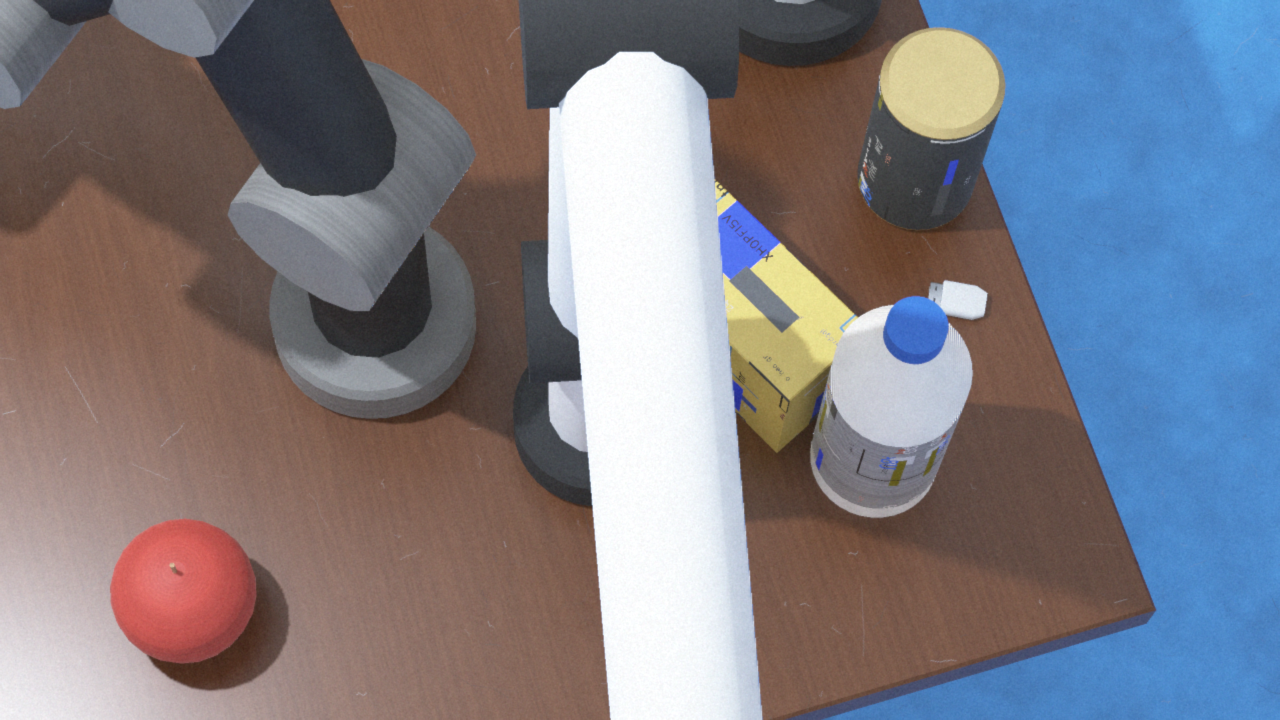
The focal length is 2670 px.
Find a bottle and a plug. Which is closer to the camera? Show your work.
Bottle: pixel (890, 407), depth ~ 130.4 cm
Plug: pixel (959, 299), depth ~ 147.5 cm
Depths: 130.4 < 147.5
Answer: bottle
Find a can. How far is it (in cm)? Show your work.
Location: (929, 127)
Edges: (870, 114), (988, 143)
Span in the image = sqrt((988 - 870)**2 + (143 - 114)**2) = 122 px
Real span ~ 6.5 cm
Depth = focal length * real span / span in the image = 2670 * 6.5 / 122 = 142.3 cm
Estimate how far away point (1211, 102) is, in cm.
223.1
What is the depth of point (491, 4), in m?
1.543
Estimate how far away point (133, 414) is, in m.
1.443
